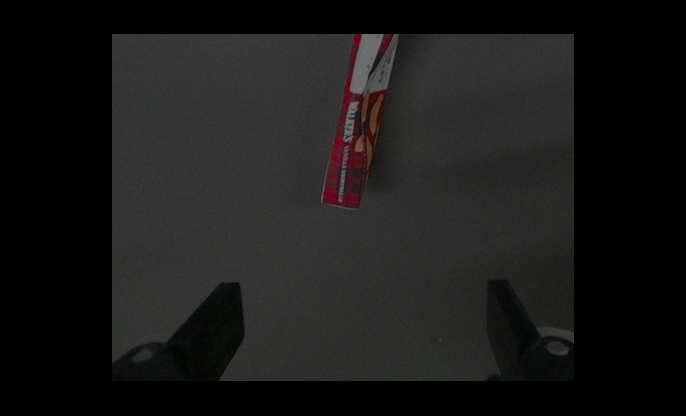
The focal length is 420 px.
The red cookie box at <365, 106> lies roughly 30.5 centimeters from the fingertips.
